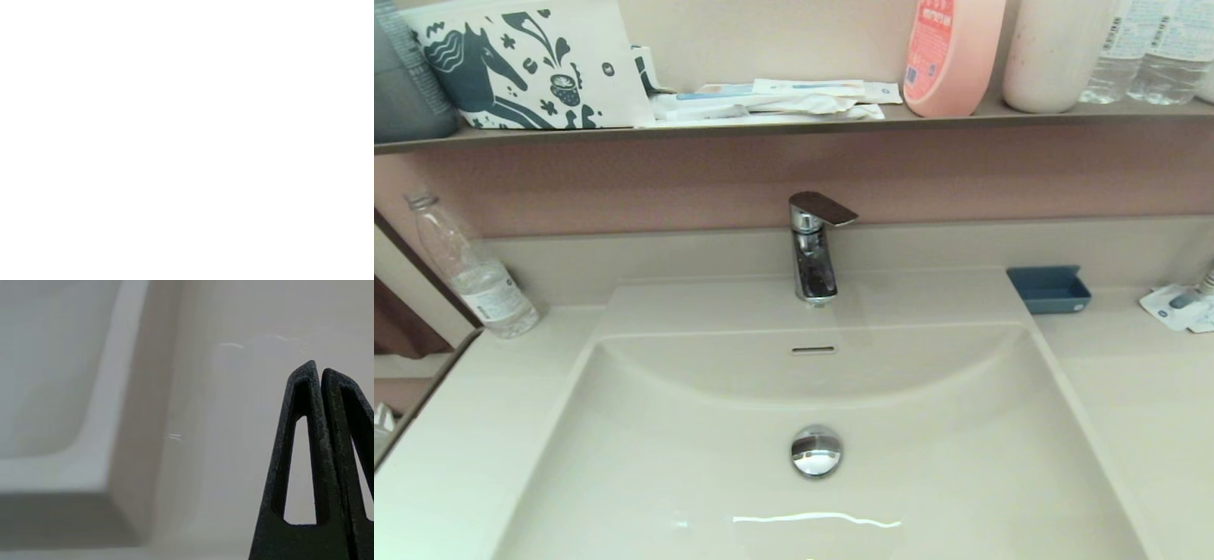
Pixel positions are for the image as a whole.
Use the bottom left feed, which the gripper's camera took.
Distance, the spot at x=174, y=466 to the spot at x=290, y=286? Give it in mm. 150
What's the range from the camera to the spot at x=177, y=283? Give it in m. 0.307
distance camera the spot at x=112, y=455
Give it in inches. 8.0
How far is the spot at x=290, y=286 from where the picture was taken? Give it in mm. 309
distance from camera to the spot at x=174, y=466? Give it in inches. 10.1
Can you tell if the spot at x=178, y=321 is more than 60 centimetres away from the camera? nope
